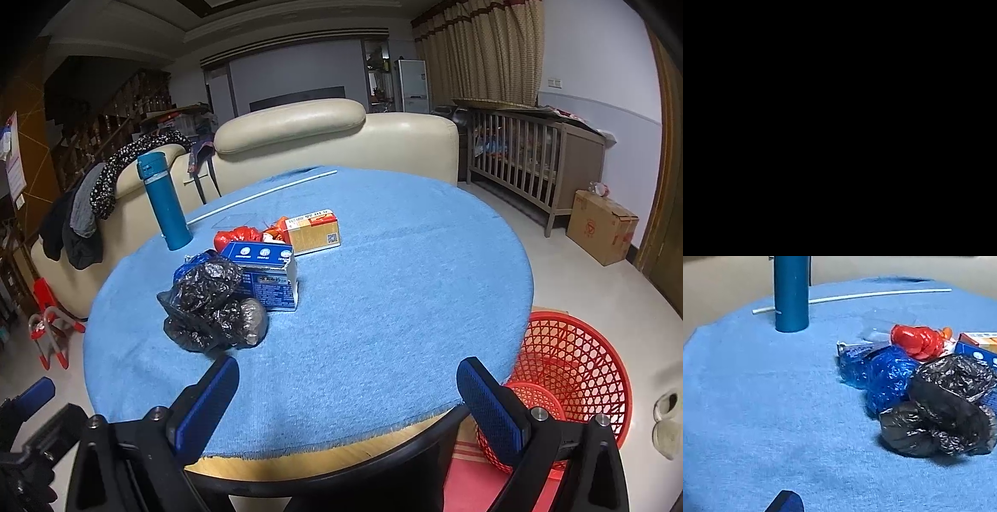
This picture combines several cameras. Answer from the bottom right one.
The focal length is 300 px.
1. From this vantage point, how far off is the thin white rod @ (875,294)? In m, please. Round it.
0.72 m.
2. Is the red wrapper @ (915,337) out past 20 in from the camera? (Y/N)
N.
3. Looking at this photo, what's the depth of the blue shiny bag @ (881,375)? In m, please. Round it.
0.29 m.
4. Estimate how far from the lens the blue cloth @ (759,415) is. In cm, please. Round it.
31 cm.
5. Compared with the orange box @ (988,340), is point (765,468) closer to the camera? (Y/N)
Y.
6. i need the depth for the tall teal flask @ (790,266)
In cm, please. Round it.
47 cm.
